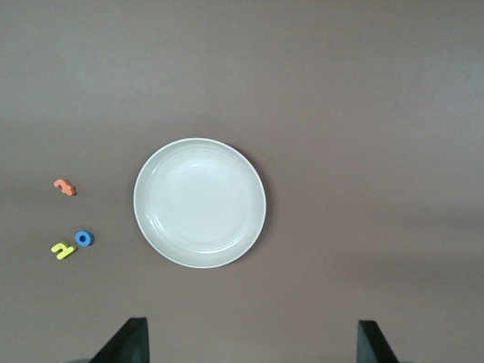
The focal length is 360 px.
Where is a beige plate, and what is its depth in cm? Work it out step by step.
Position in the image: (201, 203)
Edge pixels: (134, 203), (265, 203)
Size in pixels = 265 - 134 = 131 px
Real size: about 19.9 cm
Distance = focal length * real size / size in pixels = 360 * 19.9 / 131 = 54.7 cm
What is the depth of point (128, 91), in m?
0.526
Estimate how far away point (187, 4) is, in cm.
49.8
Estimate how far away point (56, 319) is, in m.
0.610
